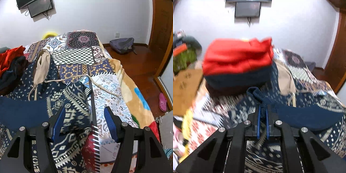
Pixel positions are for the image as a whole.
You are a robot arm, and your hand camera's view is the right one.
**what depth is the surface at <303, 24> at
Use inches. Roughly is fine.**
43 inches

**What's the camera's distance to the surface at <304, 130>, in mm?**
61 millimeters

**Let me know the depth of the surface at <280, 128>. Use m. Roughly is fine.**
0.07 meters

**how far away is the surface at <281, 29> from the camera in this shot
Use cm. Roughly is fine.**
119 centimeters

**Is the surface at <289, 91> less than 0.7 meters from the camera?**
Yes

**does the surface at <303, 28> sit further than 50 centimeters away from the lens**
Yes

